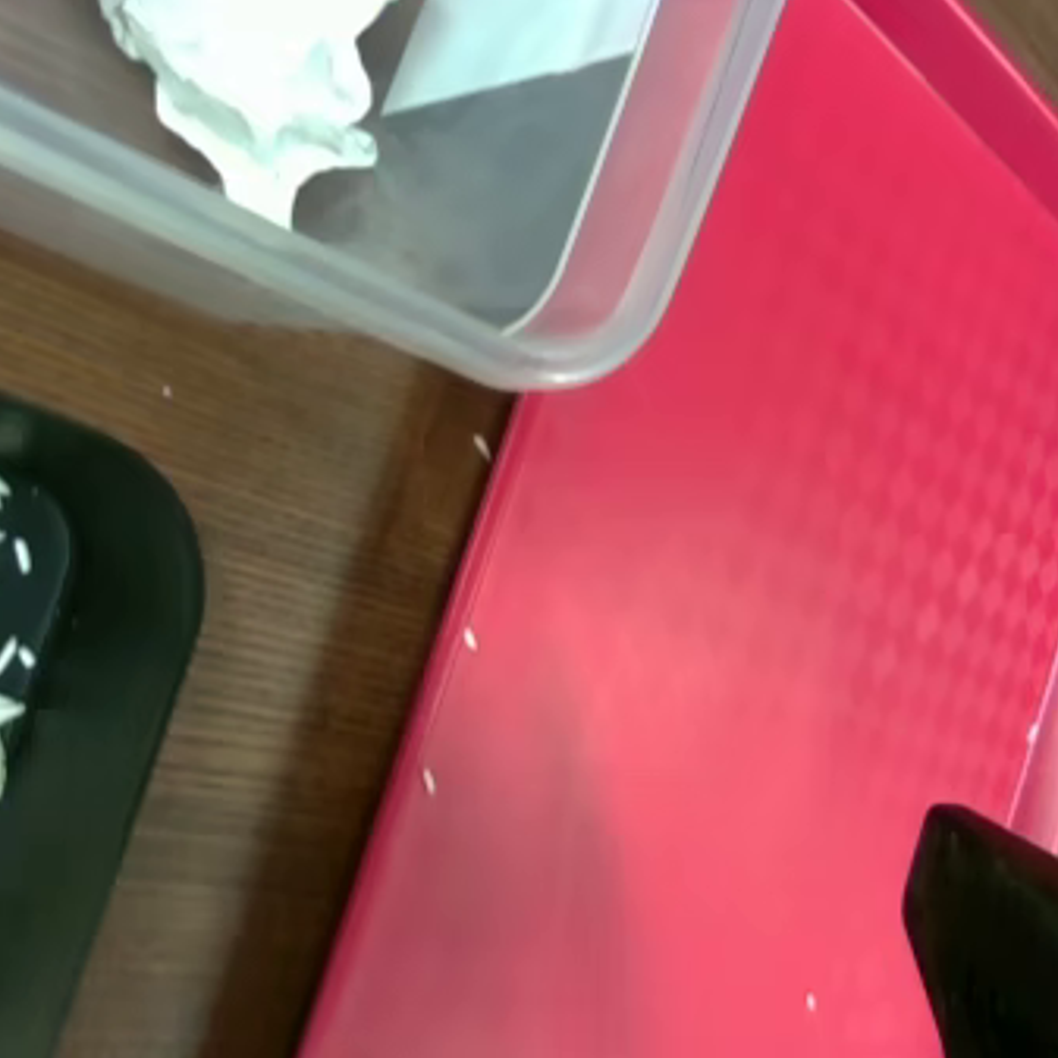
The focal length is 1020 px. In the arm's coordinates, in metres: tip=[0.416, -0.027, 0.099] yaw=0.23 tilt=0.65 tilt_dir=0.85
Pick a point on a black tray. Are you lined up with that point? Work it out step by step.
Black tray: at (114, 663)
Going straight down, the gripper lands at: (178, 682)
Error right in the picture ≈ -0.005 m
Error up in the picture ≈ 0.000 m
Picture right, in the arm's axes = (cos(yaw), sin(yaw)) = (cos(0.23), sin(0.23)) = (0.974, 0.228)
Picture up, in the arm's axes = (-sin(yaw), cos(yaw)) = (-0.228, 0.974)
Move = error right × picture right + error up × picture up = -0.005 × (0.974, 0.228) + 0.000 × (-0.228, 0.974) = (-0.005, -0.001) m
New position = tip + move = (0.416, -0.027) + (-0.005, -0.001) = (0.411, -0.028) m
Length of the move = √((-0.005)² + (-0.001)²) = 0.005 m
Lined up (within 0.02 m)? 0.005 < 0.02, so yes
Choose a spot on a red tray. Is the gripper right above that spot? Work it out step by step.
Red tray: at (789, 616)
Going straight down, the gripper lands at: (178, 682)
Error right in the picture ≈ 0.194 m
Error up in the picture ≈ -0.018 m, after correcting for the viewing angle (in raw pixels, the point is above the landing spot)
Picture right, in the arm's axes = (cos(yaw), sin(yaw)) = (cos(0.23), sin(0.23)) = (0.974, 0.228)
Picture up, in the arm's axes = (-sin(yaw), cos(yaw)) = (-0.228, 0.974)
Move = error right × picture right + error up × picture up = 0.194 × (0.974, 0.228) + (-0.018) × (-0.228, 0.974) = (0.193, 0.027) m
New position = tip + move = (0.416, -0.027) + (0.193, 0.027) = (0.609, 0.000) m
Length of the move = √(0.193² + 0.027²) = 0.195 m
Lined up (within 0.02 m)? 0.195 ≥ 0.02, so no
